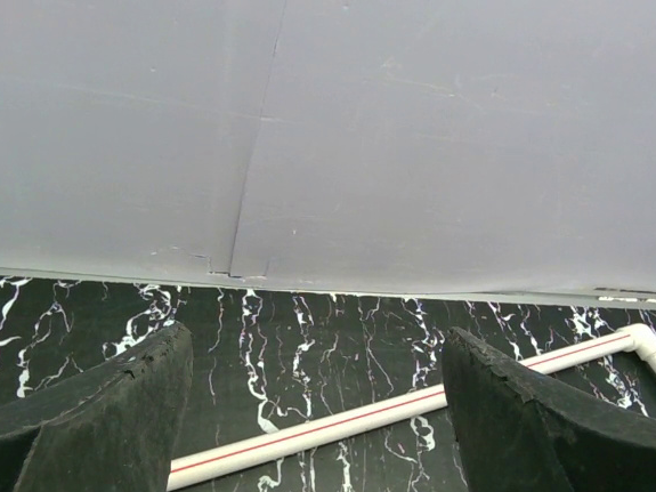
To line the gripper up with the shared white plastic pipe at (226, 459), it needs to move 86 mm left.
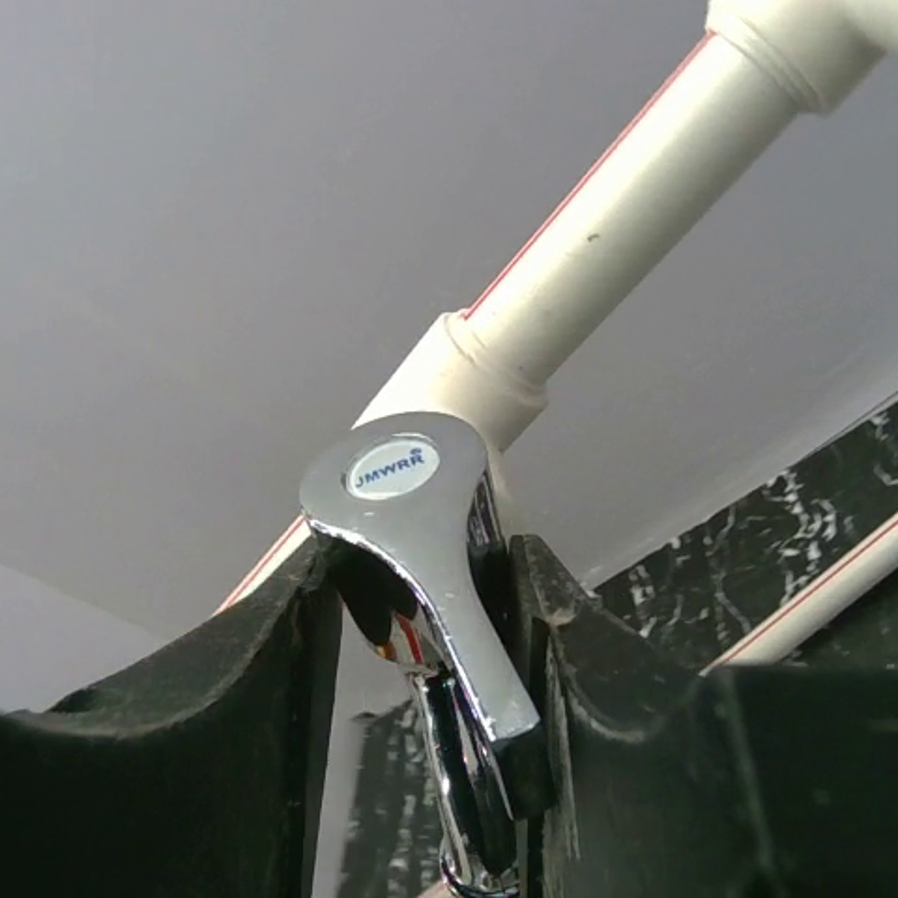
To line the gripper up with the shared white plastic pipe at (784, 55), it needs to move 71 mm right.
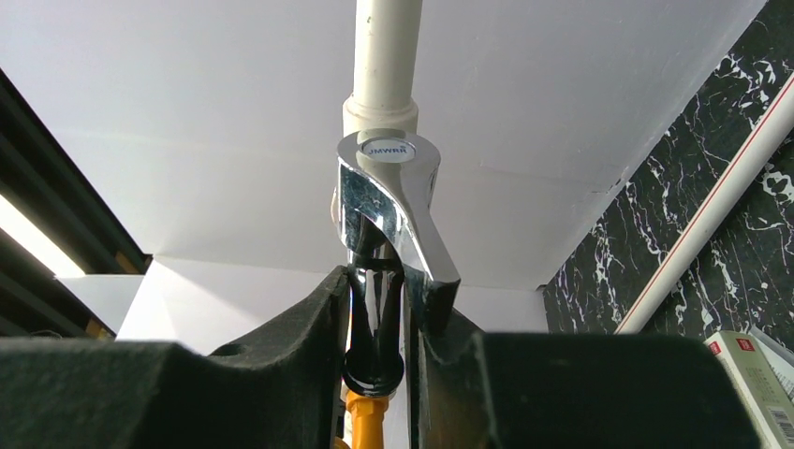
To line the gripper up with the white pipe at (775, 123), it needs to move 363 mm right.
